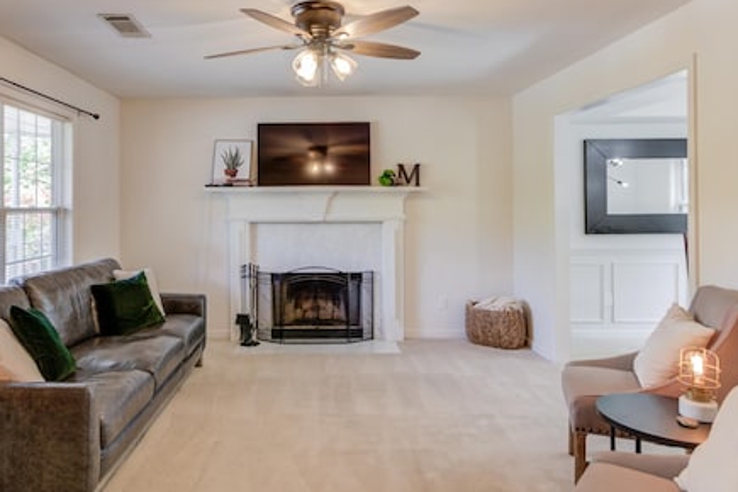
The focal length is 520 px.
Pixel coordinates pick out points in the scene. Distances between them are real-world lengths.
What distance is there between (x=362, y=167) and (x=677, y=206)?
11.0 ft

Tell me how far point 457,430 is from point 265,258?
9.44 ft

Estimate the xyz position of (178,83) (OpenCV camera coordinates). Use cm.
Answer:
(-178, -152, 465)

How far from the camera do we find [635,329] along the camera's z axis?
603cm

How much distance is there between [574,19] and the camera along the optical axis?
326 cm

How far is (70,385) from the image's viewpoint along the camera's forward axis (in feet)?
7.55

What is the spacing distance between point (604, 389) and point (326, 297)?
3277 mm

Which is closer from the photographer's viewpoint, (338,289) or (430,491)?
(430,491)

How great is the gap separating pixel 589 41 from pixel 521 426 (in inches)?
104

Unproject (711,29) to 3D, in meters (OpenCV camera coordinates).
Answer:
(1.82, -1.17, 2.95)

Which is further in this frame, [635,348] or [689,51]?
[635,348]

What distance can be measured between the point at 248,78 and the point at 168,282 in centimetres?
238

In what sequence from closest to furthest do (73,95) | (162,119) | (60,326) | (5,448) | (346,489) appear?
(5,448)
(346,489)
(60,326)
(73,95)
(162,119)

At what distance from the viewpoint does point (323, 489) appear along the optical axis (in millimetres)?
2731

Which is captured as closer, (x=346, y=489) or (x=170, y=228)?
(x=346, y=489)

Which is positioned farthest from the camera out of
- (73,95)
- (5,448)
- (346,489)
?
(73,95)

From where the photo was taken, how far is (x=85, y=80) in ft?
14.5

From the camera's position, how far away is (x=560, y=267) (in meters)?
4.91

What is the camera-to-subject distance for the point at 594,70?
13.5 feet

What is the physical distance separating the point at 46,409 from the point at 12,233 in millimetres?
1953

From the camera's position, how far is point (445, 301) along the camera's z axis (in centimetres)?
581

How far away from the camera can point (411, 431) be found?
3.44 metres

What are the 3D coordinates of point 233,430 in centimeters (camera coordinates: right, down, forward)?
(-88, 117, 337)
